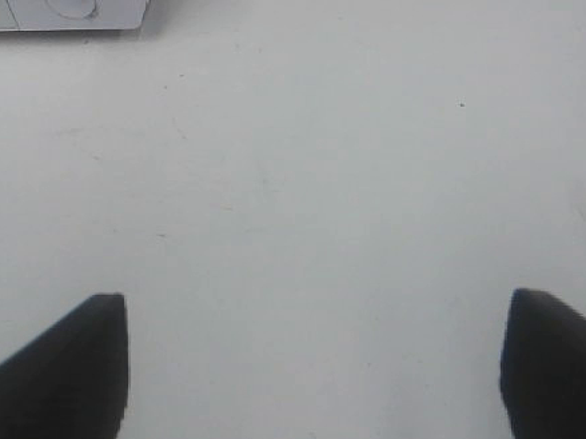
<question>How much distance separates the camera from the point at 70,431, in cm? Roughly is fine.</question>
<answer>10</answer>
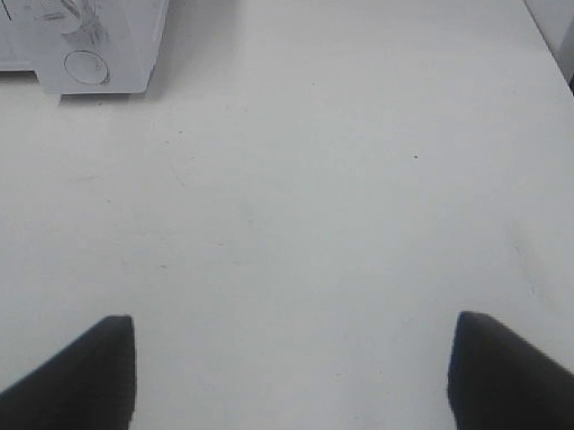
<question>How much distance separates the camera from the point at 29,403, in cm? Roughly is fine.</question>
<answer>8</answer>
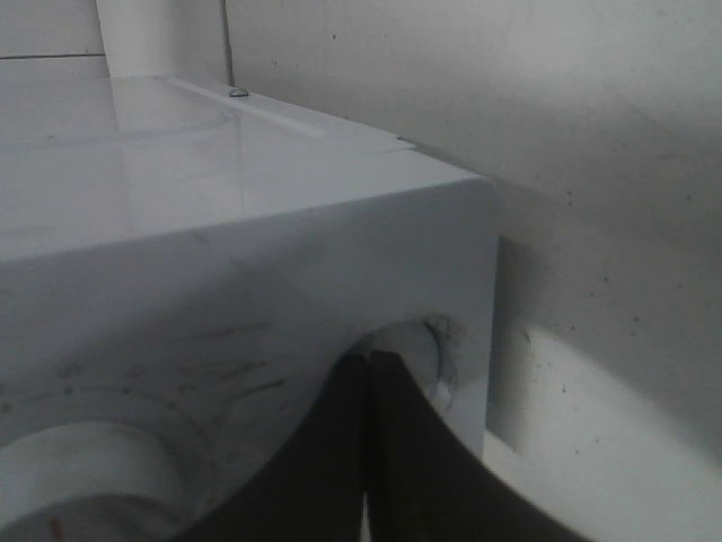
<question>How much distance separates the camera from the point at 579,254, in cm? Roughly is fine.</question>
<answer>13</answer>
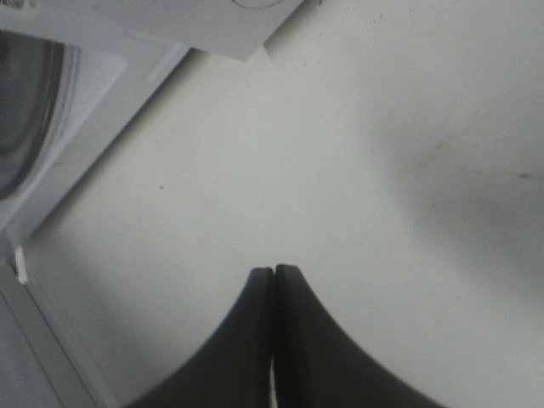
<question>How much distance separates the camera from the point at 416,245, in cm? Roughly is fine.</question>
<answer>18</answer>
